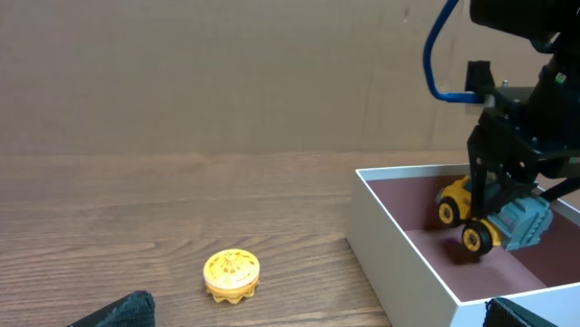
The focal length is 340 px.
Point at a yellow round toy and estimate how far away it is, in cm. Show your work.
Location: (233, 265)
Endpoints: (203, 276), (258, 276)
Size in the image = 258 - 203 = 55 px
Physical size ≈ 4.9 cm
Depth = focal length * physical size / size in the image = 340 * 4.9 / 55 = 30.3 cm
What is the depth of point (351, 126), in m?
0.62
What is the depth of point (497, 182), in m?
0.30
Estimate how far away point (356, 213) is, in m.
0.37
